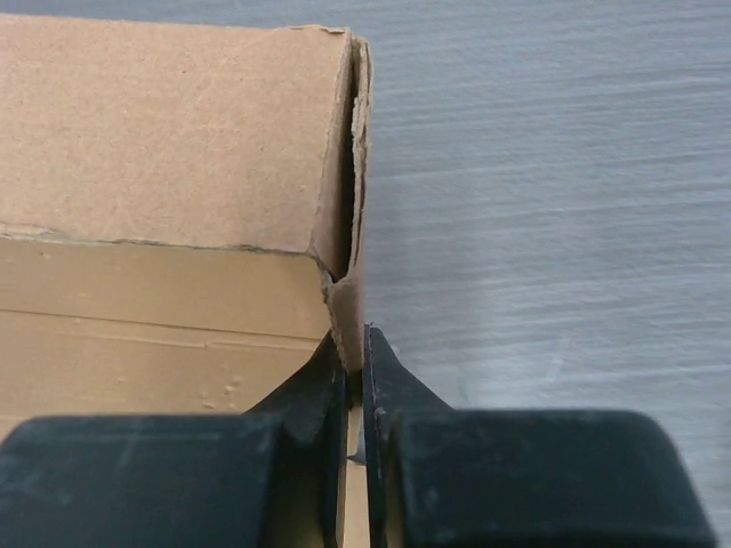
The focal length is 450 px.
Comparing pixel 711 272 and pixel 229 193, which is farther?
pixel 711 272

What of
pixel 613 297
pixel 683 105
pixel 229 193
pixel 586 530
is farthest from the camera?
pixel 683 105

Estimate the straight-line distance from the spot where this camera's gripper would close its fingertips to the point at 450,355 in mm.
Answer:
116

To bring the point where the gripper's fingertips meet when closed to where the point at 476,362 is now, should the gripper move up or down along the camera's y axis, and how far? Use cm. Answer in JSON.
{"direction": "down", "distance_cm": 2.8}

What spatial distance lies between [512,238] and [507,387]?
0.282 ft

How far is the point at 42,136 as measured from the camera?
9.2 centimetres

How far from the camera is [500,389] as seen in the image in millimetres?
245

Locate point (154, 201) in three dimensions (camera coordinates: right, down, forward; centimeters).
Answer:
(-3.8, -1.5, 8.4)

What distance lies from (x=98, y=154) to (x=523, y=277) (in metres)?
0.225

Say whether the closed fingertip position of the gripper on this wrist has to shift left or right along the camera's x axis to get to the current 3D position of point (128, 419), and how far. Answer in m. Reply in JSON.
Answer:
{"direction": "left", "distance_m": 0.016}

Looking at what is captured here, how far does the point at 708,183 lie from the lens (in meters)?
0.266

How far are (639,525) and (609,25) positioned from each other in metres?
0.352

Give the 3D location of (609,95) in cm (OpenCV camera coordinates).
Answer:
(15.8, -11.6, 28.1)

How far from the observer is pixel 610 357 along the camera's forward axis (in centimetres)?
24.6

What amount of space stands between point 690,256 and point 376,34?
0.779 ft

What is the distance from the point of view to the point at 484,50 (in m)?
0.291

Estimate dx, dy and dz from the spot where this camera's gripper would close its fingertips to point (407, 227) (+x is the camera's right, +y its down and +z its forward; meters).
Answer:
(0.031, -0.048, 0.117)

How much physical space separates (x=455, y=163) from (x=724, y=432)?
20.7 centimetres

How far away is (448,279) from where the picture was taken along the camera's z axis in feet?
0.850

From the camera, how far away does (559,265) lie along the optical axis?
0.848 feet

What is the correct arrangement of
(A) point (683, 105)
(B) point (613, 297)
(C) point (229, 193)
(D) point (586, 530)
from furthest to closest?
(A) point (683, 105) > (B) point (613, 297) > (C) point (229, 193) > (D) point (586, 530)

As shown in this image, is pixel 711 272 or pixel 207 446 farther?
pixel 711 272

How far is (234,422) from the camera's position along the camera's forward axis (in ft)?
0.120

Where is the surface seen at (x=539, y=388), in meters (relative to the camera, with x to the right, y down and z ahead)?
(0.098, 0.060, 0.244)

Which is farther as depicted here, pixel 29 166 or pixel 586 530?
pixel 29 166

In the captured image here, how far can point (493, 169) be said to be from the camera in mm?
273

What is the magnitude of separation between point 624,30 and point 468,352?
237 millimetres
